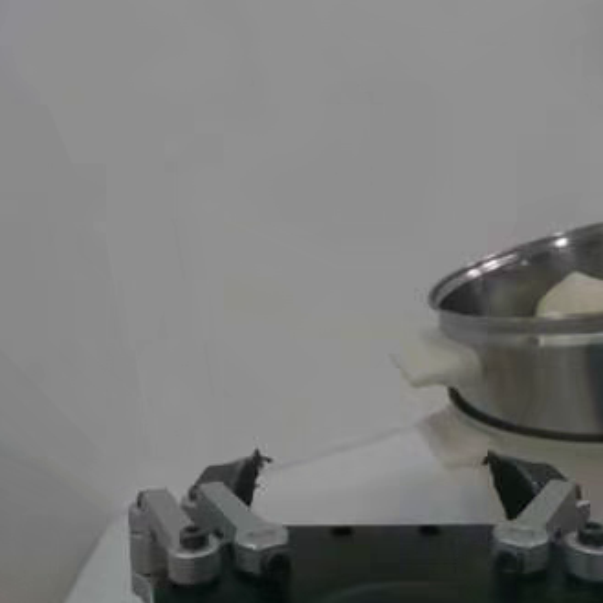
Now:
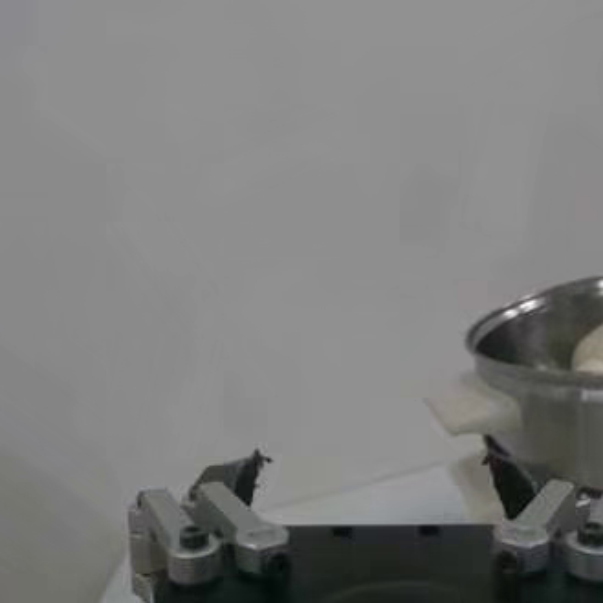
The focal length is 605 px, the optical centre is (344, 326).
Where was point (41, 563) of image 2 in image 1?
[20, 543]
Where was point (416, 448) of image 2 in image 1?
[390, 413]
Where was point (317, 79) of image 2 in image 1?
[279, 46]
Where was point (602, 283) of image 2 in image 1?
[561, 241]
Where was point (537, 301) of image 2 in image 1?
[500, 260]
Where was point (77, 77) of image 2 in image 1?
[33, 49]
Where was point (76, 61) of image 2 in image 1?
[30, 32]
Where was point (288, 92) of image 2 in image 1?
[249, 60]
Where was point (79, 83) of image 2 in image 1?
[35, 55]
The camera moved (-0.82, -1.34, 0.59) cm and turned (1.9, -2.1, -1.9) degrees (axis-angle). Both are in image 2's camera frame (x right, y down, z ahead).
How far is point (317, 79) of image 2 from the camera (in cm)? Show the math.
Match in image 1: (279, 46)
Lens distortion: small
Without the rotation = (279, 46) rotated by (-1.9, 2.1, 1.9) degrees = (311, 69)
Shift in y = 69 - 79 = -10 px
Pixels from centre = 69 - 326 = -257 px
Depth = (focal length * move down - pixels from centre * move ahead) / shift = (605 * (-1.34) - (-257) * 0.59) / (-10) = (-810.7 - (-151.63)) / (-10) = -659.07 / (-10) = 65.9 cm
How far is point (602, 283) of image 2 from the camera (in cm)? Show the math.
Match in image 1: (561, 241)
Lens distortion: small
Without the rotation = (561, 241) rotated by (-1.9, 2.1, 1.9) degrees = (588, 268)
Shift in y = 268 - 283 = -15 px
Pixels from centre = 268 - 326 = -58 px
Depth = (focal length * move down - pixels from centre * move ahead) / shift = (605 * (-1.34) - (-58) * 0.59) / (-15) = (-810.7 - (-34.22)) / (-15) = -776.48 / (-15) = 51.8 cm
